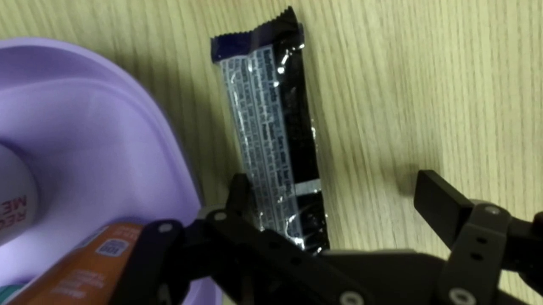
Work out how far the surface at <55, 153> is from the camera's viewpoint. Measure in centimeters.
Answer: Around 16.6 cm.
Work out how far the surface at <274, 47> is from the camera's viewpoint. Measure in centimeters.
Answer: Around 14.1 cm.
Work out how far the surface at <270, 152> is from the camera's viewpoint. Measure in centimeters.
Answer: Around 14.5 cm.
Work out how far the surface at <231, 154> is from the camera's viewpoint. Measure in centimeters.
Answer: Around 16.6 cm.
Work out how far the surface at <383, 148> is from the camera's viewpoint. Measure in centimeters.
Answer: Around 16.3 cm.
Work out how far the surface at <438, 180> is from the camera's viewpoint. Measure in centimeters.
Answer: Around 13.9 cm.
